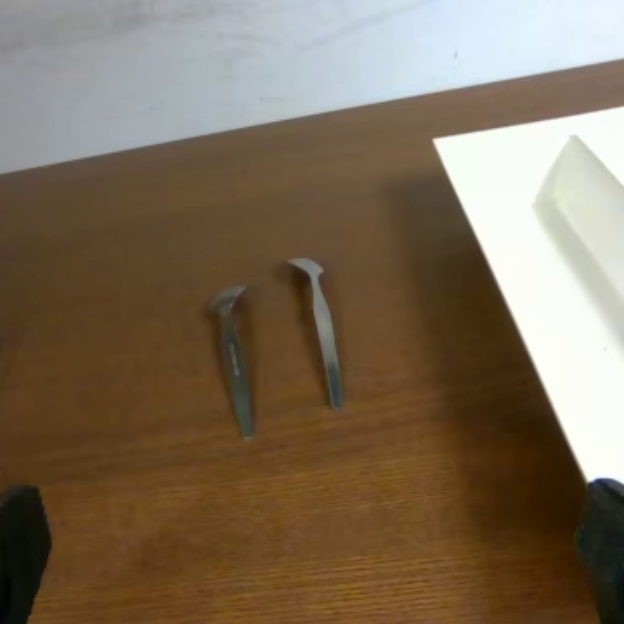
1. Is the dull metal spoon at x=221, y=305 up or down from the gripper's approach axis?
down
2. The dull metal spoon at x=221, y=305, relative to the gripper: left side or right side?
left
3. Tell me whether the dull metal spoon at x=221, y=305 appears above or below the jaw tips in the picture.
above
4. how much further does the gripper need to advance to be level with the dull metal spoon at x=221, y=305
26.6 centimetres
